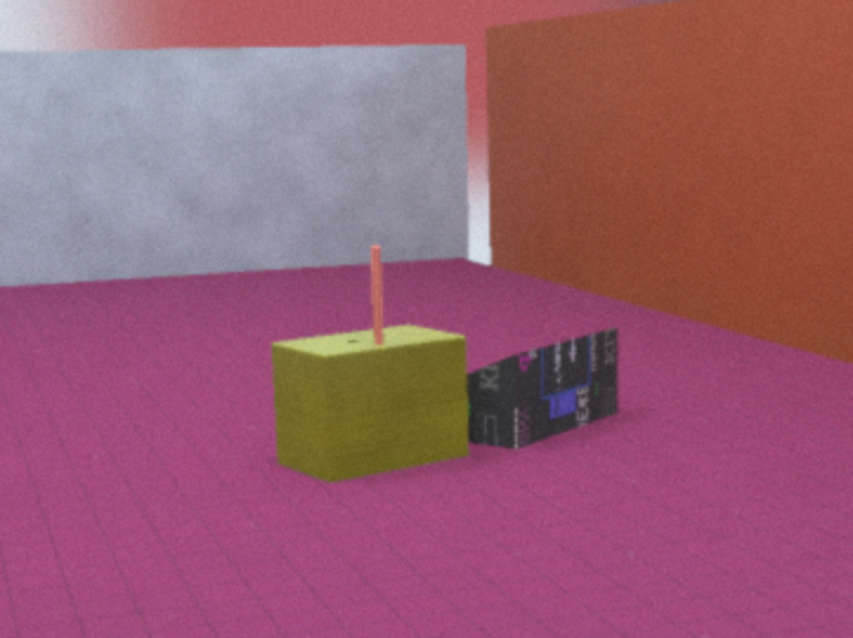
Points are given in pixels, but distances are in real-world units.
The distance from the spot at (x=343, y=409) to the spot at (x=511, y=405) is 12.5 cm.
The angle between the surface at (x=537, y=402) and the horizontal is 90 deg.
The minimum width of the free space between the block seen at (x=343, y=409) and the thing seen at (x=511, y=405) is 1.0 cm.
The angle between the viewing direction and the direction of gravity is 82 deg.
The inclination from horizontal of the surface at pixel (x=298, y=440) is 90 deg.
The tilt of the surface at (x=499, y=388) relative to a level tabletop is 90 deg.
